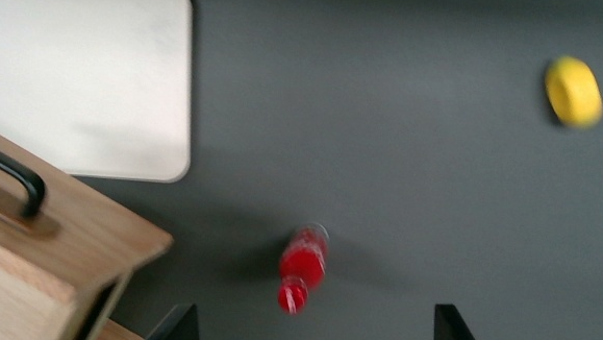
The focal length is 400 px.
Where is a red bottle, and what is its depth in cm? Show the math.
Position in the image: (303, 258)
Endpoints: (279, 266), (323, 272)
Size in pixels = √((323 - 279)² + (272 - 266)²) = 44 px
Real size ≈ 5.1 cm
Depth = focal length · real size / size in pixels = 400 · 5.1 / 44 = 46.4 cm
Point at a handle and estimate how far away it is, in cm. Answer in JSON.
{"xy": [32, 181], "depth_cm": 30.3}
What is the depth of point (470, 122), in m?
0.553
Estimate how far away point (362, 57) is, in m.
0.544
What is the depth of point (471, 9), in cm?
53.3
